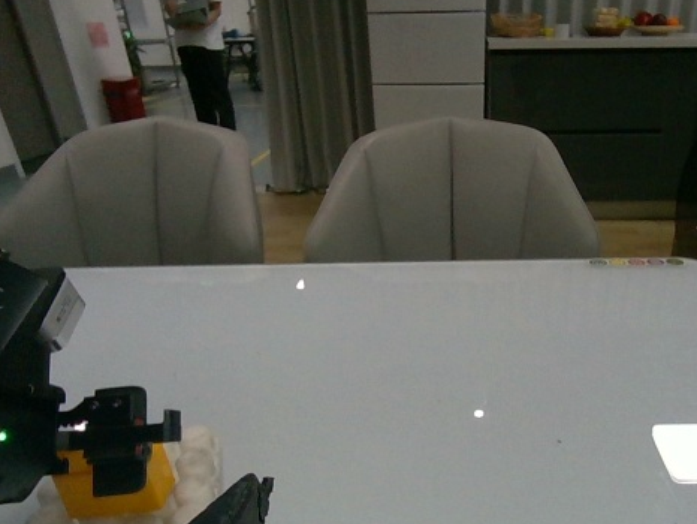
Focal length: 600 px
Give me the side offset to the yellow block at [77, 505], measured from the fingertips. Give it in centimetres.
24.6cm to the left
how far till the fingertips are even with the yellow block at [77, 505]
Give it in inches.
roughly 8.1in
